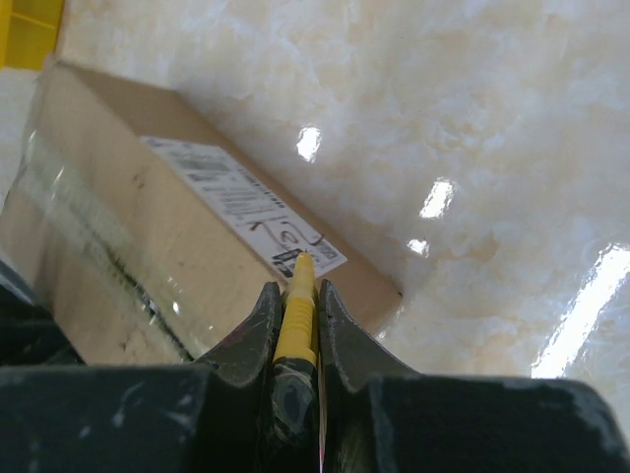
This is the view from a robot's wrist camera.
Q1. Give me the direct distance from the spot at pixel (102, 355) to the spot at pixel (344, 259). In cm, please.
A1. 17.9cm.

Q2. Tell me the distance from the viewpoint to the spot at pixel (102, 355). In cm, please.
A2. 26.4cm.

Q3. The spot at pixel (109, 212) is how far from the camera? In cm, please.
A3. 23.0cm.

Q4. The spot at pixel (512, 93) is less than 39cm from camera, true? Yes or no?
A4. Yes.

